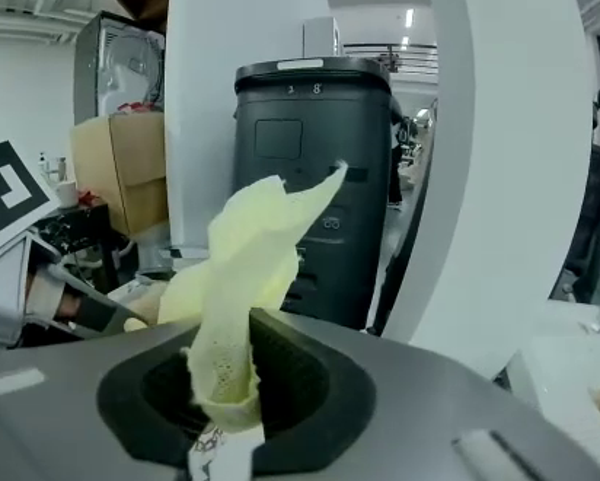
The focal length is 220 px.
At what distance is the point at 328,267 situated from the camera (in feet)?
2.498

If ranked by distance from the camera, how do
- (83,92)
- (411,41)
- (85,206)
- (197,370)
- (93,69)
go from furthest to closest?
(411,41) > (83,92) > (93,69) > (85,206) > (197,370)

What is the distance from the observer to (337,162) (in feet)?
2.072

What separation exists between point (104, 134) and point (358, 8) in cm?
642.7

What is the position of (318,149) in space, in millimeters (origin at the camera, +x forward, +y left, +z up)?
(624, -62, 266)

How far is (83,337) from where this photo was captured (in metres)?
0.093

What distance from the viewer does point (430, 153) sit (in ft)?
2.778

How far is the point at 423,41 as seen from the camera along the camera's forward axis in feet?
12.459

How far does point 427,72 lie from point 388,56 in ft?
3.404

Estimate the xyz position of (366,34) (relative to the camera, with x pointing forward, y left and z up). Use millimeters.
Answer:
(4006, -1938, 4810)

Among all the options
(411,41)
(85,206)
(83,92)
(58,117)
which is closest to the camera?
(85,206)

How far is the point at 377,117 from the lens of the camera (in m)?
0.587

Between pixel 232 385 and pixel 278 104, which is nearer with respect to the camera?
pixel 232 385

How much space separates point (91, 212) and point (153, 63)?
1.350m

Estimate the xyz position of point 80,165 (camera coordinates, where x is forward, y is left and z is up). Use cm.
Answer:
(63.2, 96.8, 30.4)

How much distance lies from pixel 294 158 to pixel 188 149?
405 mm

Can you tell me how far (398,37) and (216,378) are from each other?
6.611 metres

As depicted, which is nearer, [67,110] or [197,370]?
[197,370]

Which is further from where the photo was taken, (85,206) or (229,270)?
(85,206)

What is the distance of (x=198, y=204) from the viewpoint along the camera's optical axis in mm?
825

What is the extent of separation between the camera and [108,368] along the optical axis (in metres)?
0.045

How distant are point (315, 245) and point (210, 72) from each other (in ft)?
2.569

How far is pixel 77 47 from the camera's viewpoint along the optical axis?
0.668m
